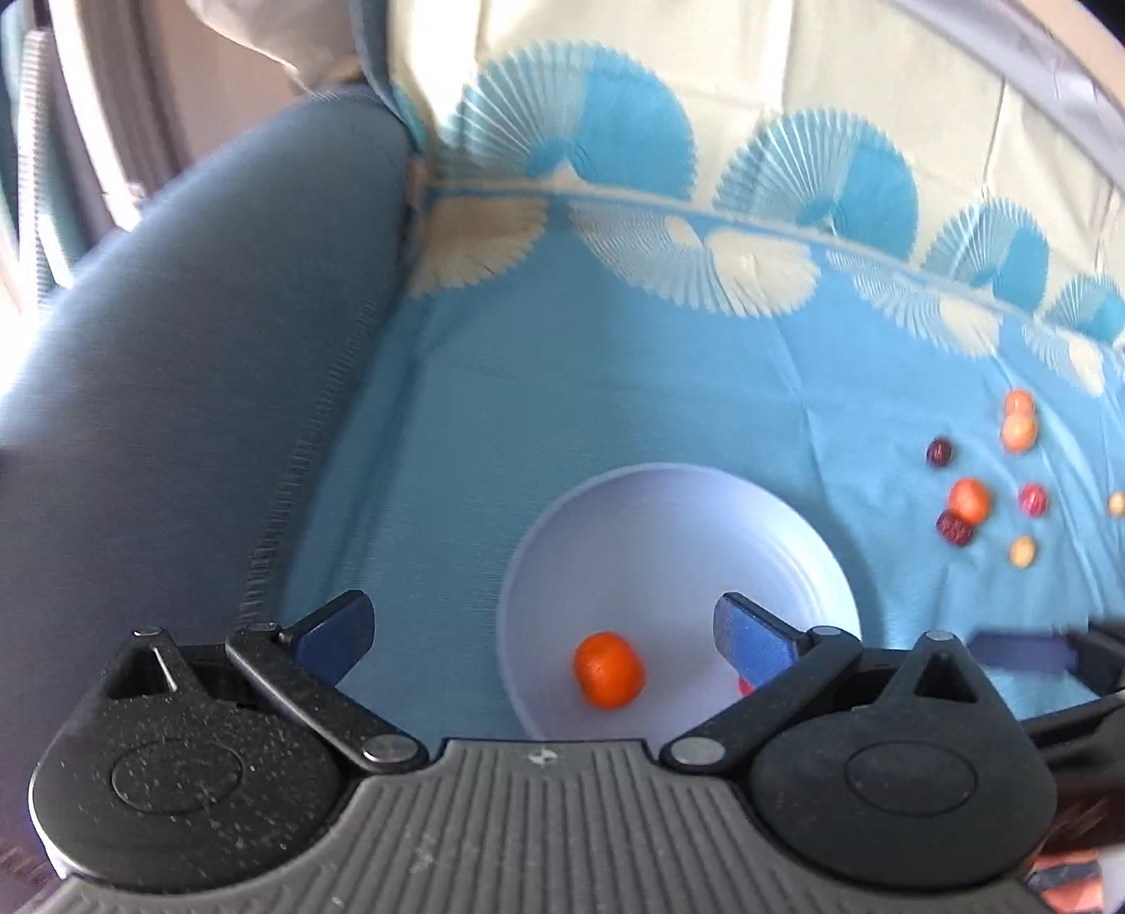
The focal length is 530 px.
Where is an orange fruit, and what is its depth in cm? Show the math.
Location: (607, 664)
Opposite edges: (579, 685), (638, 654)
Span in the image = sqrt((638 - 579)^2 + (685 - 654)^2) = 67 px
Real span: about 3.0 cm
Depth = focal length * real span / span in the image = 530 * 3.0 / 67 = 23.7 cm
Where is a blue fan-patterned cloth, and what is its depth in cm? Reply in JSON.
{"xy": [583, 322], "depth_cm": 40.1}
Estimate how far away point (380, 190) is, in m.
0.369
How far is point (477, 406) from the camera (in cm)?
33.9
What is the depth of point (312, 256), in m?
0.287
